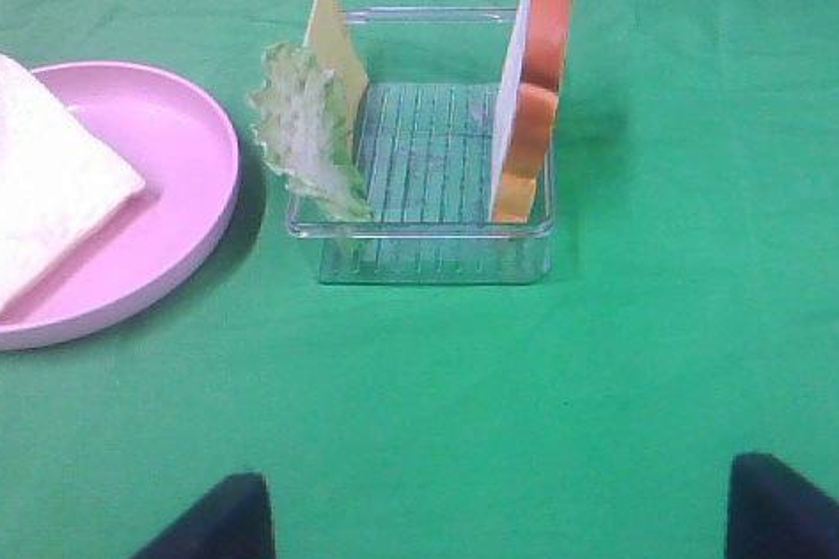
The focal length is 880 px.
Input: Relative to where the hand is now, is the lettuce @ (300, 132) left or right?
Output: I'm going with left.
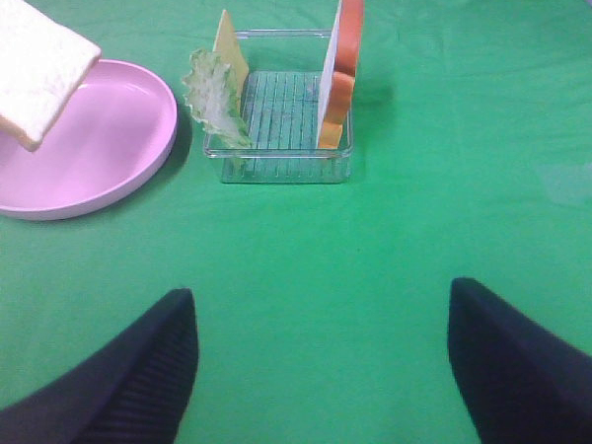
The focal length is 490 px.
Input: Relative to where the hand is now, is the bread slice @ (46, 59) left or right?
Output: I'm going with left.
